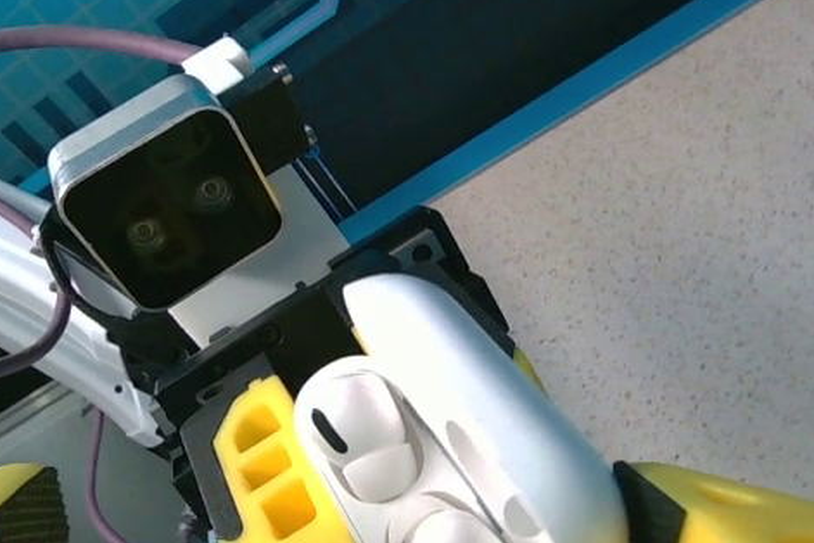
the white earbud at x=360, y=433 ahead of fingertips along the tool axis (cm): 1.6
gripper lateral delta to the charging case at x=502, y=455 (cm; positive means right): +2.1
